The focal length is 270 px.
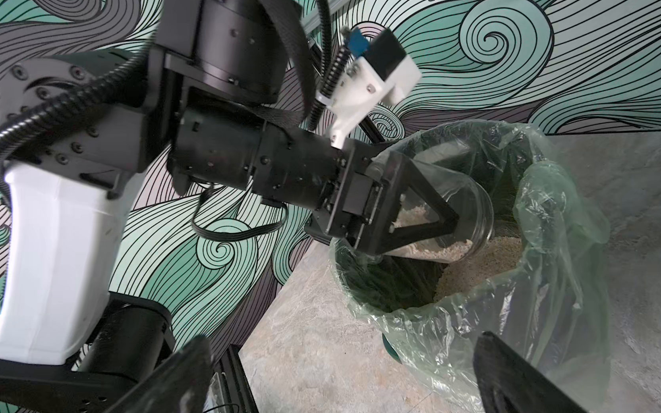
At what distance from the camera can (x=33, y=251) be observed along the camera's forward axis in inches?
7.02

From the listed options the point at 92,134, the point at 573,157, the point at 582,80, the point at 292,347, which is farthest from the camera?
the point at 292,347

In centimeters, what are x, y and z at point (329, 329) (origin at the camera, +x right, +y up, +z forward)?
(0.0, -23.1, 55.3)

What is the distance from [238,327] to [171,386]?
30.48 inches

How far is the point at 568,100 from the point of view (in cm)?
43.0

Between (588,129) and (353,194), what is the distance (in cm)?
50.7

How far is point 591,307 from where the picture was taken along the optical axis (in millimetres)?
170

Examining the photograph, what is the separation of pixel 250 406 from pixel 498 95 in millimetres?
777

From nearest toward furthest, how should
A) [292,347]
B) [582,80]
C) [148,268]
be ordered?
[582,80] → [292,347] → [148,268]

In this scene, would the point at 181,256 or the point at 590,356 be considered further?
the point at 181,256

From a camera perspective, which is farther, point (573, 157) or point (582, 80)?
point (573, 157)

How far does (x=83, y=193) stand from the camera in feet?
0.547

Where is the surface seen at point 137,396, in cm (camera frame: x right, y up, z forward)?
(-5.0, -4.6, 7.2)

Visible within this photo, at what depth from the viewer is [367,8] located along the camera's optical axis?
1.813 feet

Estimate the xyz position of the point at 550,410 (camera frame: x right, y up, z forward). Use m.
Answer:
(0.052, -0.045, 0.064)

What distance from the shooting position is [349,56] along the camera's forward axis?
0.632 feet

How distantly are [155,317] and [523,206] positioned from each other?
35.0 centimetres

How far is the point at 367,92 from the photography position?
204mm

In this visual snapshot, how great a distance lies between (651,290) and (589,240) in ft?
0.719

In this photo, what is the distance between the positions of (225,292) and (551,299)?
73.5cm

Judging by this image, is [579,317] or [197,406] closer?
[197,406]

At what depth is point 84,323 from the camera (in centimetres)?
21.5

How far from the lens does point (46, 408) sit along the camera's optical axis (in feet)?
0.746
